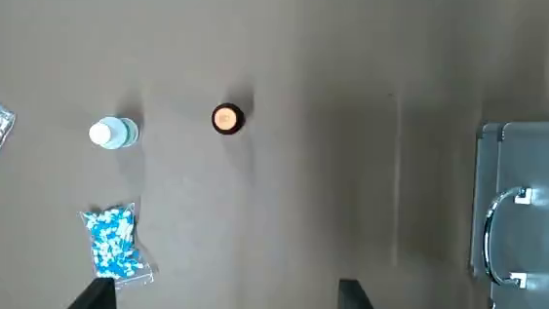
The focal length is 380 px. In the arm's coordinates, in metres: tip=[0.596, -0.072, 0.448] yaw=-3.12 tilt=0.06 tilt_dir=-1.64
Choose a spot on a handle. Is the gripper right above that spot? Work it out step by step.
Handle: pixel (519, 193)
Where the gripper would land: (247, 173)
Gap right in the picture ≈ 0.308 m
Gap up in the picture ≈ -0.004 m
Picture right, in the arm's axes = (cos(yaw), sin(yaw)) = (cos(-3.12), sin(-3.12)) = (-1.000, -0.022)
Picture up, in the arm's axes = (-sin(yaw), cos(yaw)) = (0.022, -1.000)
Move = gap right × picture right + gap up × picture up = 0.308 × (-1.000, -0.022) + (-0.004) × (0.022, -1.000) = (-0.308, -0.003) m
Target = tip + move = (0.596, -0.072) + (-0.308, -0.003) = (0.288, -0.075) m
Length of the move = √((-0.308)² + (-0.003)²) = 0.308 m
Lined up (within 0.02 m)? 0.308 ≥ 0.02, so no
